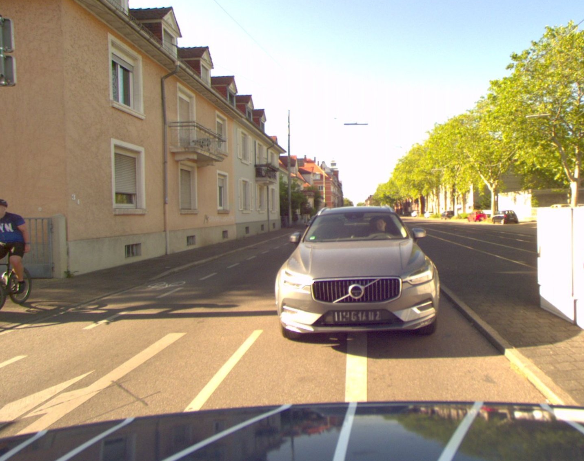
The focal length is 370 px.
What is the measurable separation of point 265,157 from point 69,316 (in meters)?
23.4

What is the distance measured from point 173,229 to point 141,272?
4146mm

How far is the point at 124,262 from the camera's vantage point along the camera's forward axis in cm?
1263

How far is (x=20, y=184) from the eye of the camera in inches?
412

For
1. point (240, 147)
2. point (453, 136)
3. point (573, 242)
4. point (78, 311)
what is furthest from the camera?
point (453, 136)

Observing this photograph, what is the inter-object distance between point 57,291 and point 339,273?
7763 millimetres

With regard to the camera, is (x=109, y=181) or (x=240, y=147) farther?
(x=240, y=147)

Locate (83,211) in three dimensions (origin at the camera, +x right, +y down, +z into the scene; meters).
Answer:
(-5.38, -0.53, 10.99)

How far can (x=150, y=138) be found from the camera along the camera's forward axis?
14.1 m

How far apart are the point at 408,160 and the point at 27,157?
70927 millimetres

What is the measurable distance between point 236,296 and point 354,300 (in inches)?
188

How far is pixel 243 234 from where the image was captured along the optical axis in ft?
79.2

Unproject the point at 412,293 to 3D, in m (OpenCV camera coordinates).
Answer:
(1.30, 0.67, 3.81)

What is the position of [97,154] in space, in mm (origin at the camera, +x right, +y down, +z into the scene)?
(-5305, -2175, 11465)

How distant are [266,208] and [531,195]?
30402 millimetres

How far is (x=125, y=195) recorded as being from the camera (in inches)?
515

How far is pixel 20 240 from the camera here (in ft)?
24.7

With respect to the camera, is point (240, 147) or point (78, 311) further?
point (240, 147)

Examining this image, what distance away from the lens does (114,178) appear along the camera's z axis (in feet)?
40.9

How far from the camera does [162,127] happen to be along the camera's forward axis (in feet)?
48.7

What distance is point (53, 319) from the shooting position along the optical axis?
739cm

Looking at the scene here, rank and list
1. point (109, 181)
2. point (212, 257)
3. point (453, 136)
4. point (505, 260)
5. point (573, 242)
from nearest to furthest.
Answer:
point (573, 242), point (505, 260), point (109, 181), point (212, 257), point (453, 136)

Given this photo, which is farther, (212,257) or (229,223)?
(229,223)
